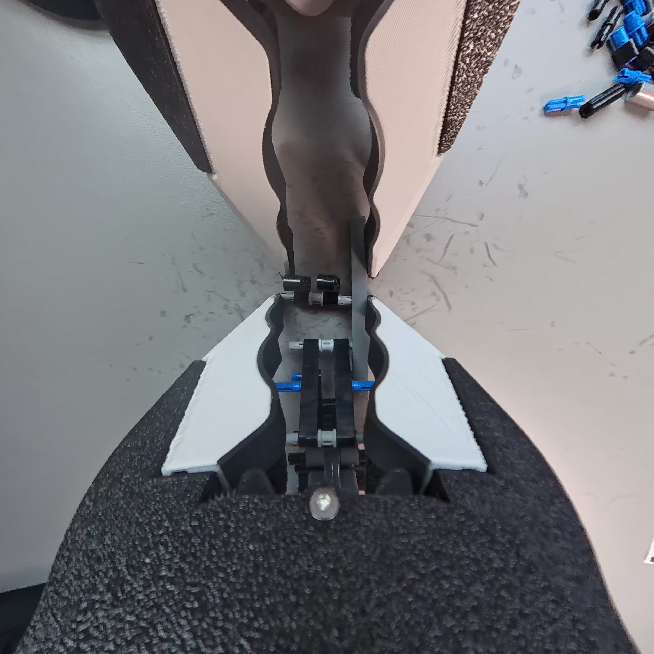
Query: How far off is the spot at (305,31) from whoever took this picture?
A: 0.240 m B: 0.437 m C: 0.132 m D: 0.073 m
Result: C
Query: How far off is the spot at (129,317) from whoever took this picture?
A: 0.156 m B: 0.330 m
Result: A
Query: How far off is the spot at (9,494) from whoever took this picture?
A: 0.347 m B: 0.173 m
Result: B
